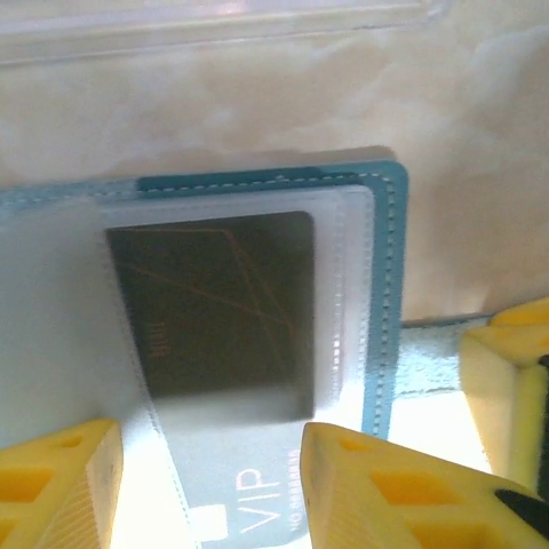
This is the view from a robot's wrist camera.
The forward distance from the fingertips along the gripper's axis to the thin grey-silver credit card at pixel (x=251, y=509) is 1.0cm.
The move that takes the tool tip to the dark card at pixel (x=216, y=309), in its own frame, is 0.1cm right, 2.2cm up and 1.8cm forward.
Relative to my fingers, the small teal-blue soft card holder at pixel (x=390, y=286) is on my right.
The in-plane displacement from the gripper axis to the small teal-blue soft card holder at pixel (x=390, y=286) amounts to 4.2cm right and 2.3cm up.
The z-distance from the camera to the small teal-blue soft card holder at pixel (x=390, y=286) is 10.7cm.
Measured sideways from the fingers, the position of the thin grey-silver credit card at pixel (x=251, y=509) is 1.0cm right.
